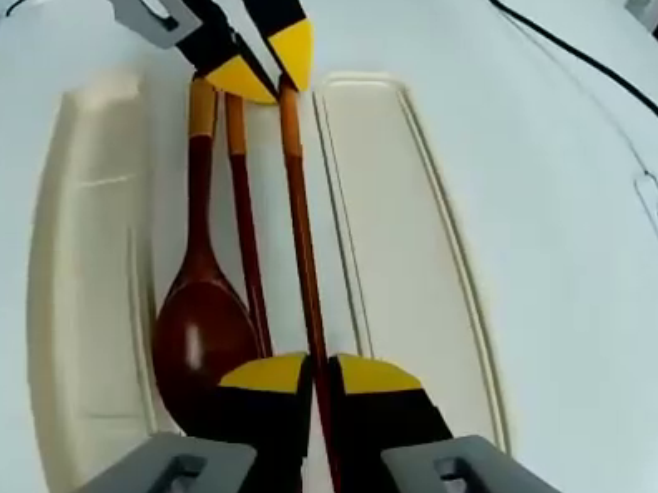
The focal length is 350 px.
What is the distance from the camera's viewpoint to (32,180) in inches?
5.64

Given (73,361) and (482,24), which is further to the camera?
(482,24)

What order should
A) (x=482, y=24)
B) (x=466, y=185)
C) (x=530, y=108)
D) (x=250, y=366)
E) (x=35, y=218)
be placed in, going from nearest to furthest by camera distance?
(x=250, y=366), (x=35, y=218), (x=466, y=185), (x=530, y=108), (x=482, y=24)

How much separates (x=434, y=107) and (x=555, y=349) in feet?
0.500

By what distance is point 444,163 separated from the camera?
0.175m

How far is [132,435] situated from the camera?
107 mm

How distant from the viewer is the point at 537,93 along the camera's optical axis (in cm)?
21.6

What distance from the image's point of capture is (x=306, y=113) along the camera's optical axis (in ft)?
0.587

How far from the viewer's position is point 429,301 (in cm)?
14.4

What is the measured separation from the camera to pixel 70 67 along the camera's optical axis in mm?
180

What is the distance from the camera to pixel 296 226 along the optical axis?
0.489 feet

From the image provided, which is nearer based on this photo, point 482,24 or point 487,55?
point 487,55

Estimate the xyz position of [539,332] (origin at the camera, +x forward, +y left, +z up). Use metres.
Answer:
(0.142, -0.099, -0.044)

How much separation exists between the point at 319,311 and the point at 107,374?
0.092 metres

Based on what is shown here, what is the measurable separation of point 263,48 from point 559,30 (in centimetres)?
34.0

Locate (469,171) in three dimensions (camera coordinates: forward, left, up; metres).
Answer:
(0.175, -0.076, 0.038)

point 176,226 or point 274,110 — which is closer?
point 176,226

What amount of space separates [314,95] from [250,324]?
129 mm

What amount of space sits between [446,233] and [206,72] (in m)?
0.133

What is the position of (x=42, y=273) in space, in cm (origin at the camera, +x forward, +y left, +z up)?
(12.4, 13.3, -1.8)

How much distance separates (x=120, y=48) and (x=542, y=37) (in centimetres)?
38.7

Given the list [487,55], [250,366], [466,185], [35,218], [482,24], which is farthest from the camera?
[482,24]

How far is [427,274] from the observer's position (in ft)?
0.488
